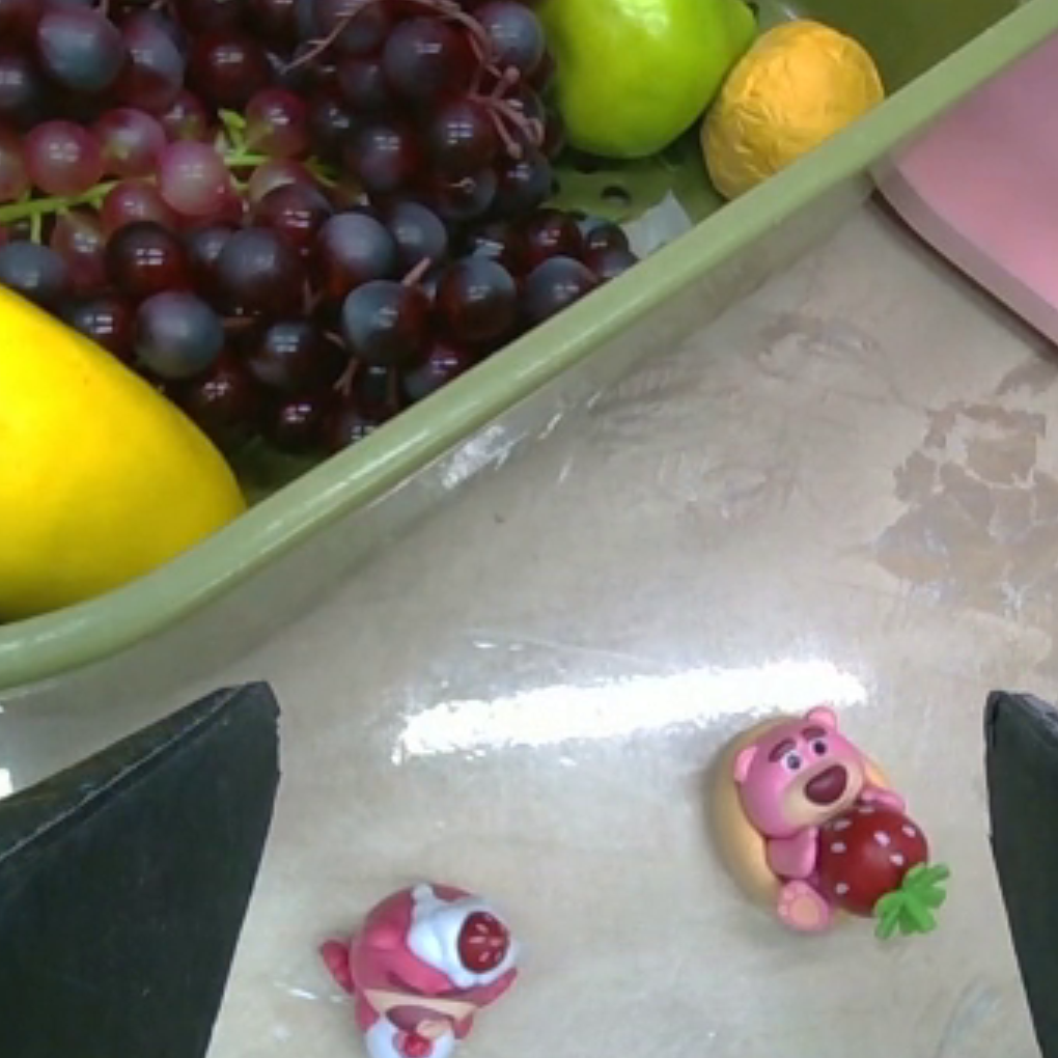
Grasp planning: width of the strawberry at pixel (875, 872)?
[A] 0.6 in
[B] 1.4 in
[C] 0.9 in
B
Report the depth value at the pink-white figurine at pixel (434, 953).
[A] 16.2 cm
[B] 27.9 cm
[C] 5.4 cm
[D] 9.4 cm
B
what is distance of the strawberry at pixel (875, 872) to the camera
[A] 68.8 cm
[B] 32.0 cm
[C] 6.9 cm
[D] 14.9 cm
B
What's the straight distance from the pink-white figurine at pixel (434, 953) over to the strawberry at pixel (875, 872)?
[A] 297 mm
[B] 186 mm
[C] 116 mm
C
